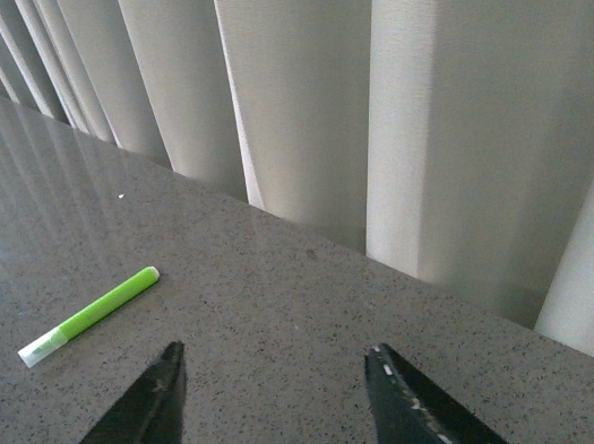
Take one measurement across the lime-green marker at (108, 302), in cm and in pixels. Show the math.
Physical span: about 12.9 cm
Endpoints: (23, 359), (157, 270)
Apparent span = sqrt((157 - 23)^2 + (359 - 270)^2) = 161 px
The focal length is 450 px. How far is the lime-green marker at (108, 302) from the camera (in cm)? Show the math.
Depth = focal length * physical span / apparent span = 450 * 12.9 / 161 = 36.1 cm
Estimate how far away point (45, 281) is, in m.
0.432
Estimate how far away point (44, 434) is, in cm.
30.4
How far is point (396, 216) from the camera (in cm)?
34.3
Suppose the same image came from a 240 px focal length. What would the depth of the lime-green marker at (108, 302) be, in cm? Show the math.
Depth = focal length * physical span / apparent span = 240 * 12.9 / 161 = 19.2 cm
